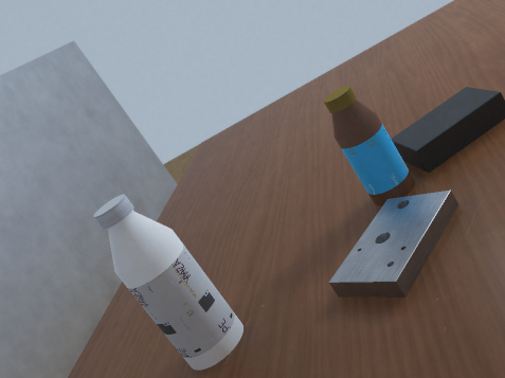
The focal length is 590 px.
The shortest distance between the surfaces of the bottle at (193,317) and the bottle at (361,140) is 17.6 centimetres.
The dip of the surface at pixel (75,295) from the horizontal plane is 90 deg.
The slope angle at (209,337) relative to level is 90 deg.
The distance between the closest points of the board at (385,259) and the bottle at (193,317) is 9.9 centimetres.
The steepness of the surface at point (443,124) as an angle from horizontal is 1 deg.
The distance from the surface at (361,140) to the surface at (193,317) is 22.1 centimetres.
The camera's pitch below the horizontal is 18 deg.
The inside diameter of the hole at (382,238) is 1.5 centimetres.
